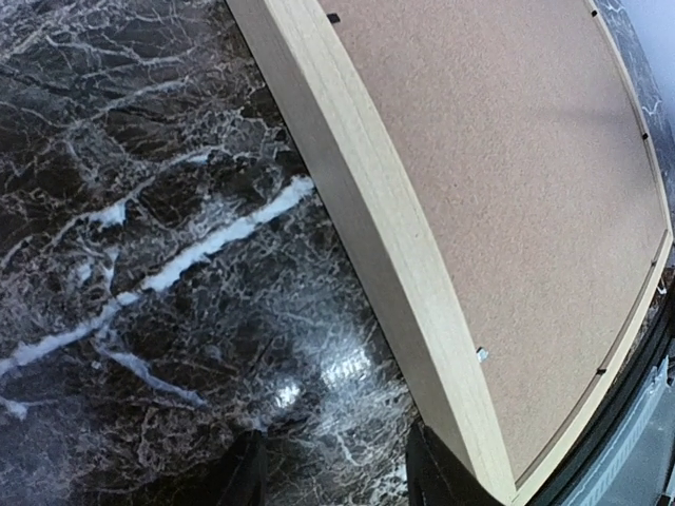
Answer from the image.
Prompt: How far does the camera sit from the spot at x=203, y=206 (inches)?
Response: roughly 4.2 inches

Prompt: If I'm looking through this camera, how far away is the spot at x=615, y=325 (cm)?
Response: roughly 18.2 centimeters

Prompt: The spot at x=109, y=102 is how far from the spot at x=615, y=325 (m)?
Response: roughly 0.289 meters

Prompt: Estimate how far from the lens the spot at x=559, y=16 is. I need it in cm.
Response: roughly 18.7 centimeters

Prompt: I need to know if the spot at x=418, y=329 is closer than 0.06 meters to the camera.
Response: no

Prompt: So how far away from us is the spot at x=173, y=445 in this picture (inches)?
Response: roughly 3.8 inches

